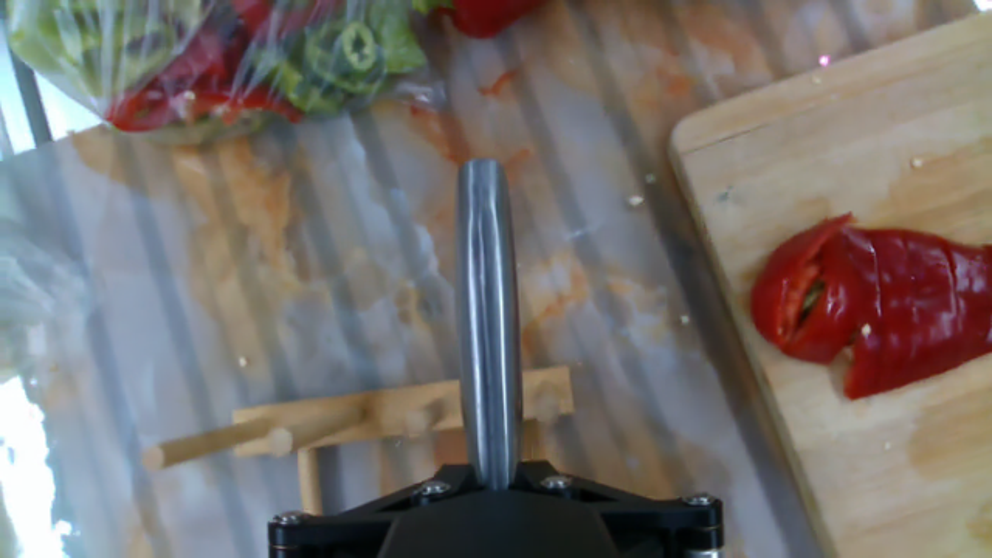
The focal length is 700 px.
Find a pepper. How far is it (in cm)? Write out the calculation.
Location: (884, 292)
Edge pixels: (871, 230), (871, 394)
Size in pixels = 394 - 230 = 164 px
Real size ≈ 7.2 cm
Distance from the camera = focal length · real size / size in pixels = 700 · 7.2 / 164 = 30.7 cm
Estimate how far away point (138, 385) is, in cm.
34.9
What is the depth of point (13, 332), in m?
0.356
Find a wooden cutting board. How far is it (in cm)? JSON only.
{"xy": [859, 138], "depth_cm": 32.1}
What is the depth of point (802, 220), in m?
0.319
